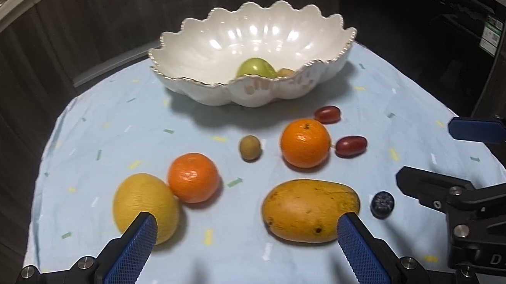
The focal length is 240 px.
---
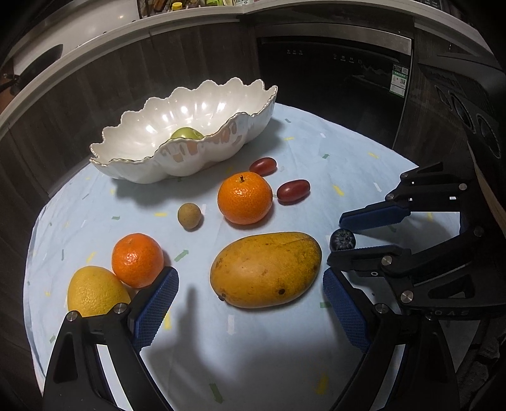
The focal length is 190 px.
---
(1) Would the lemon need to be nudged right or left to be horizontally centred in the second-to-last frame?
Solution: right
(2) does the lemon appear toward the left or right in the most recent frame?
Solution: left
